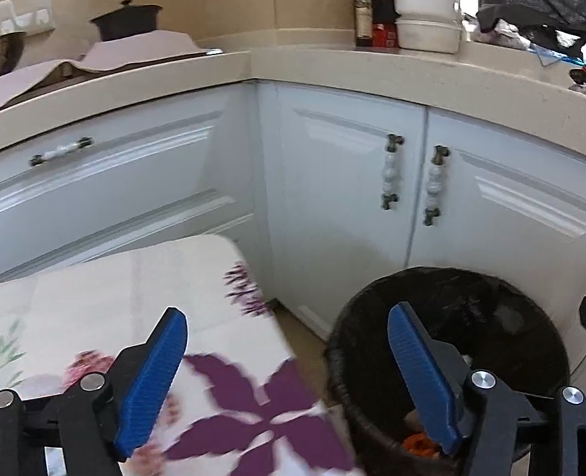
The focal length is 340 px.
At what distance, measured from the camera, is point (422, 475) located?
0.227 m

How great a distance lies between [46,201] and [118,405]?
0.586m

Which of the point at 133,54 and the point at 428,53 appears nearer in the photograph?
the point at 133,54

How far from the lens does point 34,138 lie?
0.427 metres

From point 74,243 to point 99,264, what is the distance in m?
0.309

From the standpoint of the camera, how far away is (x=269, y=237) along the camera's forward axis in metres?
0.884

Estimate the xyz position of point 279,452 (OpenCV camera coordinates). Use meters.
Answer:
(-0.007, 0.124, 0.168)

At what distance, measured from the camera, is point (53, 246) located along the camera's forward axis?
52.5cm

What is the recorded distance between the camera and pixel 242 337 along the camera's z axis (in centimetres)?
24.7

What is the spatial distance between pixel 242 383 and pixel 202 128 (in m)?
0.554

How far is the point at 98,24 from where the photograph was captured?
0.623m

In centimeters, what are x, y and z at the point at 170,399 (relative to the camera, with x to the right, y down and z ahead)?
(-8.0, 10.8, 19.8)

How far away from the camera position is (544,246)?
13.50 inches

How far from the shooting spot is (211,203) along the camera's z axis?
733mm

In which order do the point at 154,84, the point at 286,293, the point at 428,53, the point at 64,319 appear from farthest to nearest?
1. the point at 286,293
2. the point at 428,53
3. the point at 154,84
4. the point at 64,319

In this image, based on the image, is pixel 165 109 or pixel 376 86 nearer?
pixel 376 86

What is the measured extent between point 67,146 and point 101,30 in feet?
1.369

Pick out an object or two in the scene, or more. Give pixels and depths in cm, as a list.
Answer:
- dark pot [127, 20]: 62.9 cm
- bin [515, 336]: 35.3 cm
- beige counter [338, 67]: 46.5 cm
